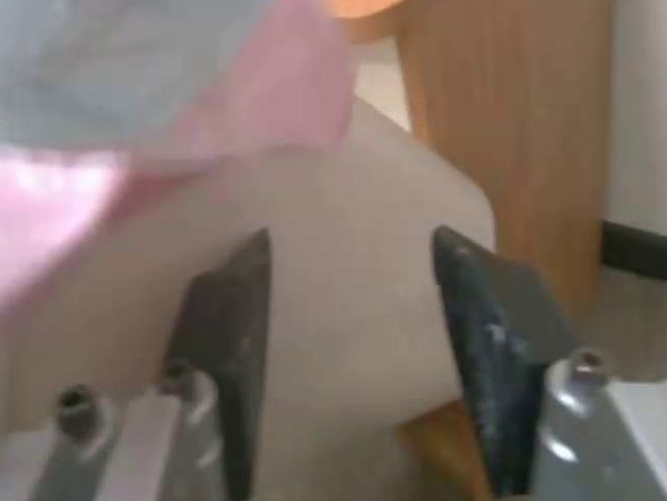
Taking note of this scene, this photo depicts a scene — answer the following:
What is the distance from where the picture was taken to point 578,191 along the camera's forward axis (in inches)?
21.98

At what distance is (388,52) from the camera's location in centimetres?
30.0

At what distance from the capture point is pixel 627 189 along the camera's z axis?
61.3cm

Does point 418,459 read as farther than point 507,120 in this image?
Yes

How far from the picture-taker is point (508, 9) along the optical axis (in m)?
0.369

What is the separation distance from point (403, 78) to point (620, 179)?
0.432 metres

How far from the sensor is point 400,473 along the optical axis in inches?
24.58

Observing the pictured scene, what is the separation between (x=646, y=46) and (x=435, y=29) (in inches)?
12.91

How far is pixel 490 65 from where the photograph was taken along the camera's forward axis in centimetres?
36.6

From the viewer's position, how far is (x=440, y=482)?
1.980 feet

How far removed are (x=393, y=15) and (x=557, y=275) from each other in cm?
37.5

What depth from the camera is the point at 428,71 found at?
30.9cm

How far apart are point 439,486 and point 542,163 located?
0.312 m

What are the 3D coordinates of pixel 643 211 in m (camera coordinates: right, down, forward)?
(0.376, -0.035, 0.616)

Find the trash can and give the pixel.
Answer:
(350, 280)

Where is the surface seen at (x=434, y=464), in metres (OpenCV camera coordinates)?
(0.123, 0.198, 0.615)
